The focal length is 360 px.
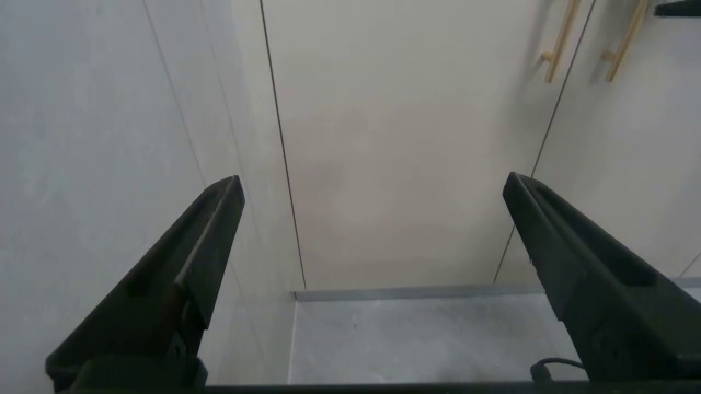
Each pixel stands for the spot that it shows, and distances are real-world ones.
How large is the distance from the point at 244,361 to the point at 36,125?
14.10 inches

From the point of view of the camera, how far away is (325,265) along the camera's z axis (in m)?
0.695

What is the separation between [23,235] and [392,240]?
55.7cm

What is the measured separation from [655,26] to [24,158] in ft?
2.012

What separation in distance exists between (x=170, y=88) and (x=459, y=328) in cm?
73.2

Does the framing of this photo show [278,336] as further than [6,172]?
Yes

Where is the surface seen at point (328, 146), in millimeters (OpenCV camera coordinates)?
(-34, -79, 520)

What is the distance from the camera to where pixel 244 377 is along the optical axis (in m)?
0.421

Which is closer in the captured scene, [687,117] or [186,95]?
[186,95]

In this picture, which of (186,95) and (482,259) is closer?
(186,95)

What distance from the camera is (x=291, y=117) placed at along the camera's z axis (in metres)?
0.497

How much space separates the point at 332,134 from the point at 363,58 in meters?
0.114

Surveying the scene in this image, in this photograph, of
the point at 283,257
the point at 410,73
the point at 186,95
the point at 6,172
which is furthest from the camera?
the point at 283,257

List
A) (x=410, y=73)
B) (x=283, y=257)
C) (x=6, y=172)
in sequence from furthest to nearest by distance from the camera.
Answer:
(x=283, y=257) → (x=410, y=73) → (x=6, y=172)

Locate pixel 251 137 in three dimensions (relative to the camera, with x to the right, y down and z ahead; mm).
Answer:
(-130, -82, 465)

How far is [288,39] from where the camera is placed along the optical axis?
430 mm

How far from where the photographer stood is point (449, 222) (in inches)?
24.62

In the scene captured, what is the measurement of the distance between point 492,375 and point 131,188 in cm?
74.5

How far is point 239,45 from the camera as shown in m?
0.428

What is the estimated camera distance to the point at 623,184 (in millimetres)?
575

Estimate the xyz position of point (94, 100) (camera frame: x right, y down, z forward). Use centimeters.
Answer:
(-13.0, -5.1, 17.8)

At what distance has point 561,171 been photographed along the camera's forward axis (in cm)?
55.6

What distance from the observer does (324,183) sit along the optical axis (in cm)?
56.3
